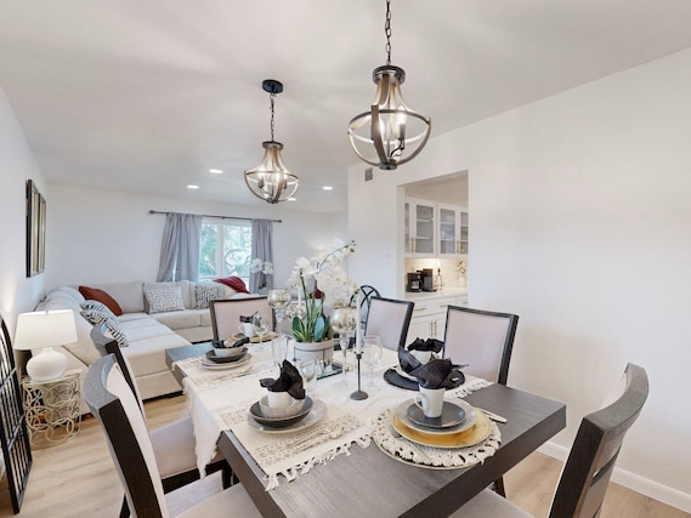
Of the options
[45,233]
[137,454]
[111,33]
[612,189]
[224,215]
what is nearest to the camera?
[137,454]

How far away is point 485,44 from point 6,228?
3225mm

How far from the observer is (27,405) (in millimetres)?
2394

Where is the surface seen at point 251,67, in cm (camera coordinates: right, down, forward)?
(-53, -108, 191)

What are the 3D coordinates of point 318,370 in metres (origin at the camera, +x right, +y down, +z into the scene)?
(-0.13, 0.54, 1.63)

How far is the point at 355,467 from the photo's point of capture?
92 cm

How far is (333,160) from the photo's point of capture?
3708mm

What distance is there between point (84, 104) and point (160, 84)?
29.7 inches

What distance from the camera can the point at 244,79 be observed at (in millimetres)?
2037

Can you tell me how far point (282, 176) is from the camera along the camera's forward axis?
88.3 inches

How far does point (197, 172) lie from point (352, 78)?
287 cm

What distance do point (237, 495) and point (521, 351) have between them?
207 centimetres

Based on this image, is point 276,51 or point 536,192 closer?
point 276,51

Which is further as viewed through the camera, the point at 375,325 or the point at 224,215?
the point at 224,215

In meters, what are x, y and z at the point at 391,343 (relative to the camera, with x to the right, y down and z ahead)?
(0.31, 0.58, 2.29)

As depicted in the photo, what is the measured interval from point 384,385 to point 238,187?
4.22m

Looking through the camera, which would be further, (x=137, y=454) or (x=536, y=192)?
(x=536, y=192)

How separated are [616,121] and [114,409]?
8.96 feet

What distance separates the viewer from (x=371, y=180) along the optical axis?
147 inches

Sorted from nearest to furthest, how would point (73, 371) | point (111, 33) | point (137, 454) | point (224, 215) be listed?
point (137, 454)
point (111, 33)
point (73, 371)
point (224, 215)

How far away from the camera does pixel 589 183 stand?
2114 millimetres

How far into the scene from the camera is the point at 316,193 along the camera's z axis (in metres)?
5.51

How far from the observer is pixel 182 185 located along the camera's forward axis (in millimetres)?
4877
